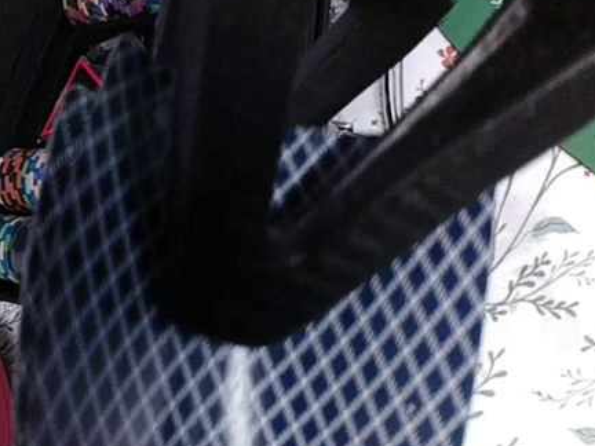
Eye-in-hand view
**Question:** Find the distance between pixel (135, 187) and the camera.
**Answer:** 5.0 cm

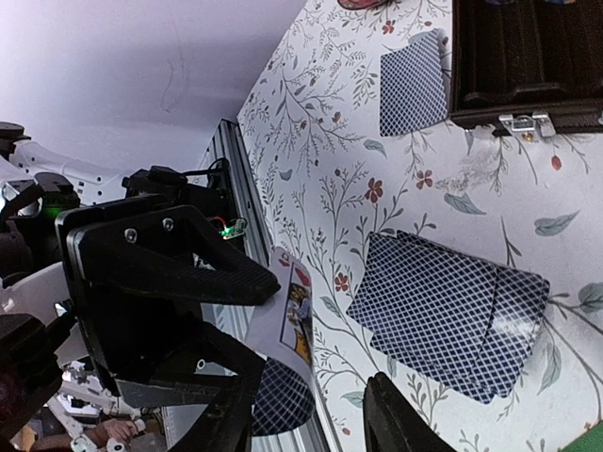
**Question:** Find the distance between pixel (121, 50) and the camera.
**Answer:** 43.6 cm

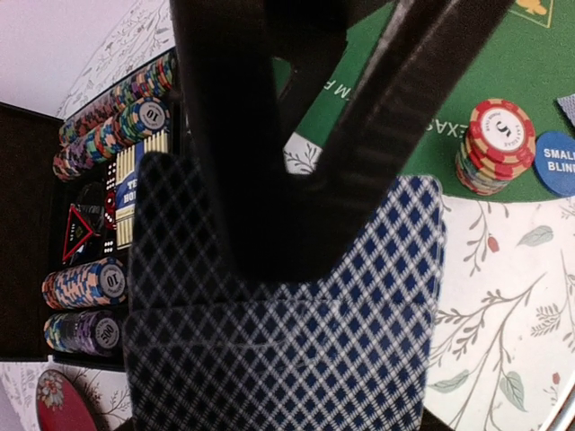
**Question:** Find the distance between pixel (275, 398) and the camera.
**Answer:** 4.6 cm

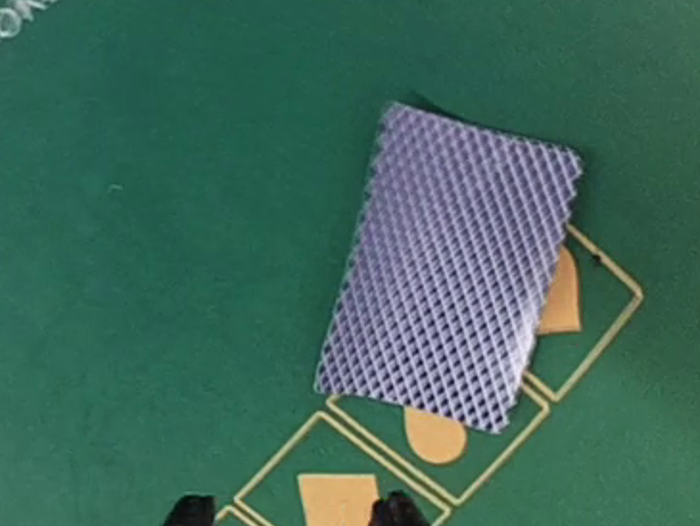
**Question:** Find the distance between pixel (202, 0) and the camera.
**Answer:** 18.2 cm

